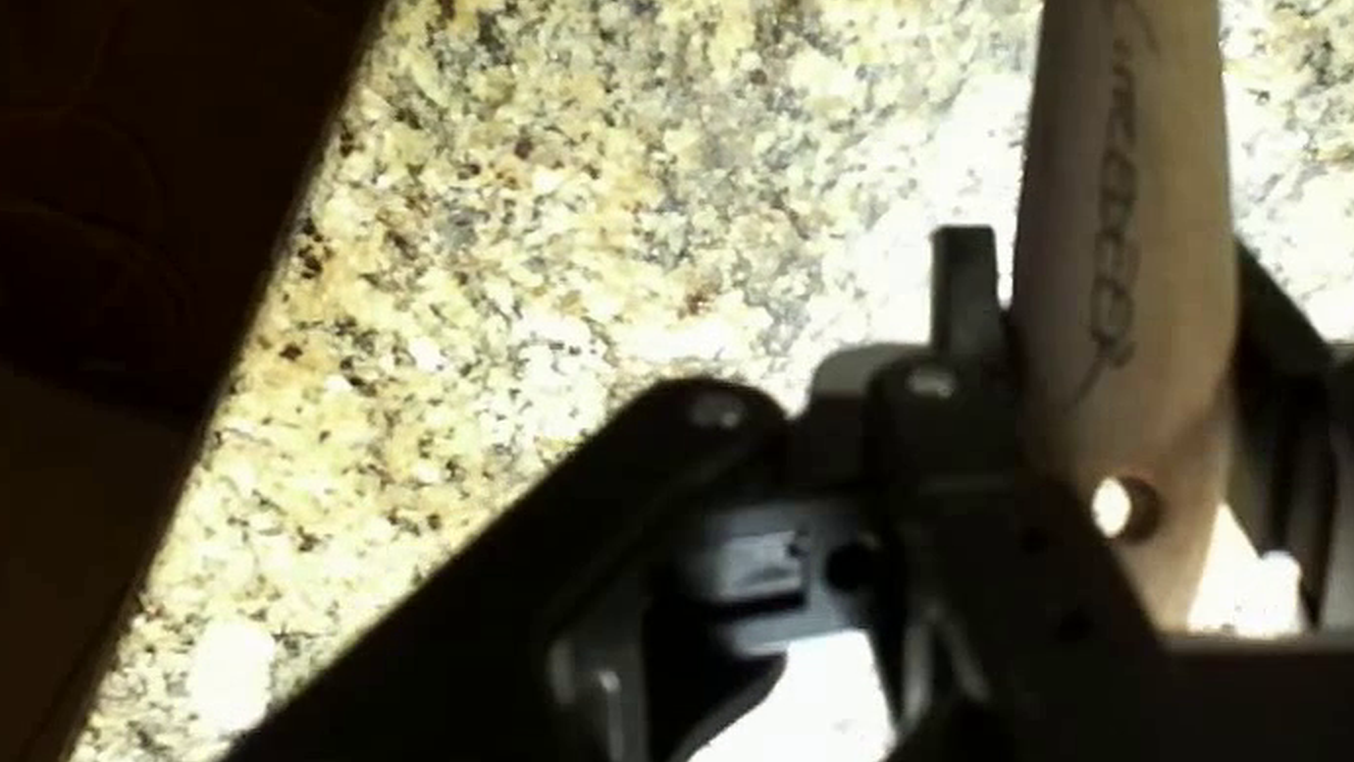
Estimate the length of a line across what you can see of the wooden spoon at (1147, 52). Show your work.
Actual span ≈ 1.8 cm
Opposite edges: (1039, 52), (1219, 52)
Span in pixels = 1219 - 1039 = 180 px
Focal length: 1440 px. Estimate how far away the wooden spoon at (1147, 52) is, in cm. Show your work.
Distance = focal length · actual span / span in pixels = 1440 · 1.8 / 180 = 14.4 cm
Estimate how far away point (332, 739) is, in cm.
8.5
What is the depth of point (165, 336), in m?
1.495
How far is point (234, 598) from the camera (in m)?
0.534
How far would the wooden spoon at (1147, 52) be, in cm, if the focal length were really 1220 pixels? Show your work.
Distance = focal length · actual span / span in pixels = 1220 · 1.8 / 180 = 12.2 cm
